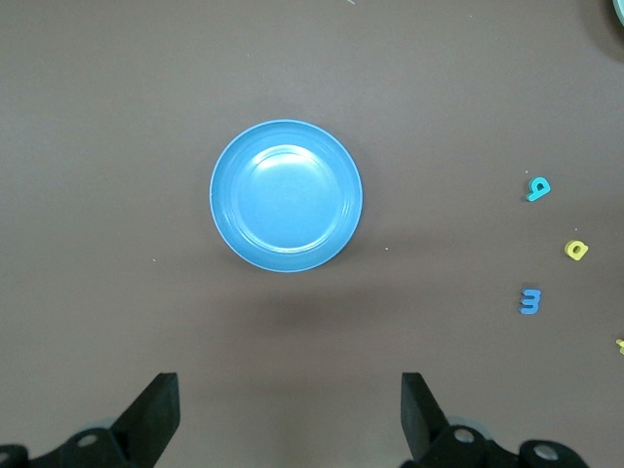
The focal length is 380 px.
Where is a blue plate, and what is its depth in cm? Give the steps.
Pixel: (285, 184)
Opposite edges: (210, 195), (362, 195)
Span in the image = 362 - 210 = 152 px
True span: about 19.7 cm
Depth = focal length * true span / span in the image = 380 * 19.7 / 152 = 49.2 cm
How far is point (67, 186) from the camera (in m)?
0.510
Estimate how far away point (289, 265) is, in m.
0.508
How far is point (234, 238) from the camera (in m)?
0.505
